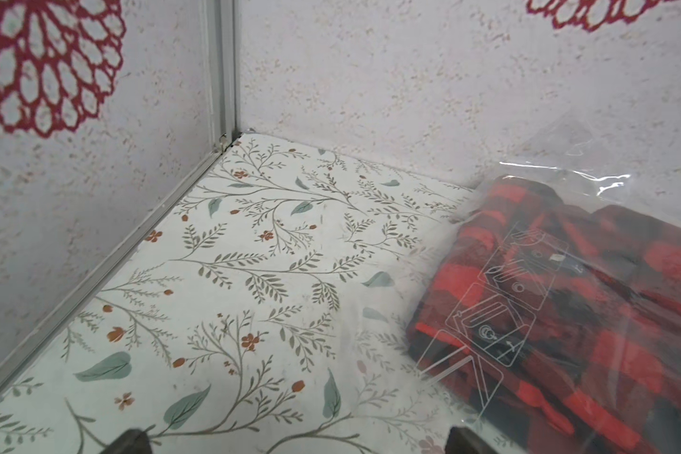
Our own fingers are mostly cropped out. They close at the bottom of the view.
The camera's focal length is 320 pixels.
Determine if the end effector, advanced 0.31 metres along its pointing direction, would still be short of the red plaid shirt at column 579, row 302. No.
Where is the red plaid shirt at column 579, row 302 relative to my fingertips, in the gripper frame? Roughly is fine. Right 0.22 metres; down 0.05 metres; forward 0.15 metres.
